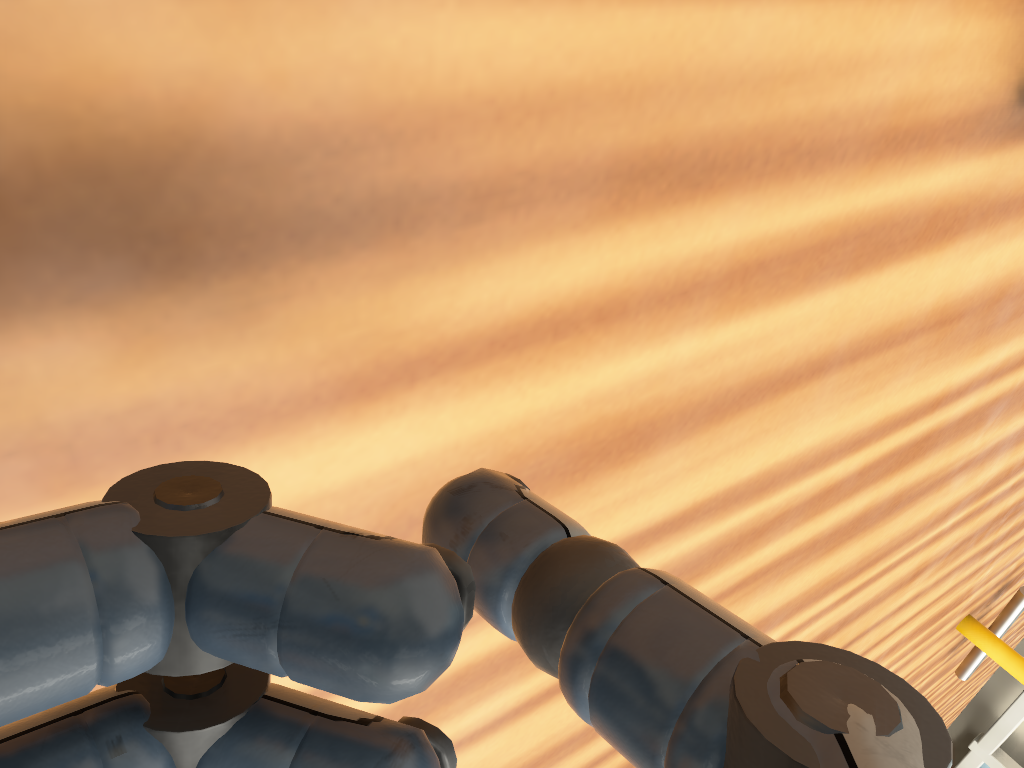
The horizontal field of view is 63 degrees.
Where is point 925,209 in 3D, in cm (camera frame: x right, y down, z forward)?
(13.7, -5.8, 27.8)

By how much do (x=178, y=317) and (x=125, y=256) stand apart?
0.047 feet

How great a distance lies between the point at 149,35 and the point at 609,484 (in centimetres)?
18.4

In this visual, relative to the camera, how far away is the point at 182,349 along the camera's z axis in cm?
14.2

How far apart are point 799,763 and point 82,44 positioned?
116 mm

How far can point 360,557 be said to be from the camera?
0.257 feet

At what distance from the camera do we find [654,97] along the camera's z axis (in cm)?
17.3

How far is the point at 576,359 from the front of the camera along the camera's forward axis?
0.691 ft

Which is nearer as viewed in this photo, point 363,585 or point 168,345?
point 363,585

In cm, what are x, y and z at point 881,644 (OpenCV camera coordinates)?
(30.8, 21.7, 69.9)

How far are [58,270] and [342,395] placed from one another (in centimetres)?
6.0

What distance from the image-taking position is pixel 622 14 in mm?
156

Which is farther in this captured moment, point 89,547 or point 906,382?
point 906,382

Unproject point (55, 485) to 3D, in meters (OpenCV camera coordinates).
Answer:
(-0.078, 0.017, 0.143)

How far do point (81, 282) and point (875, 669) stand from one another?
0.117 meters

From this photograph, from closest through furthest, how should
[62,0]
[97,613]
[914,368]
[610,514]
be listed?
[97,613] → [62,0] → [610,514] → [914,368]

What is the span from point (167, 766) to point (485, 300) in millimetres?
113

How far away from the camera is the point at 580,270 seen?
7.54 inches

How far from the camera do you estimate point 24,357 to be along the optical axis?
12.7 cm

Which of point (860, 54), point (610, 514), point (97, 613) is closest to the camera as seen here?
point (97, 613)

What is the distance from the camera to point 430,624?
0.077 metres

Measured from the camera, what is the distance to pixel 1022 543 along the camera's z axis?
83.9cm
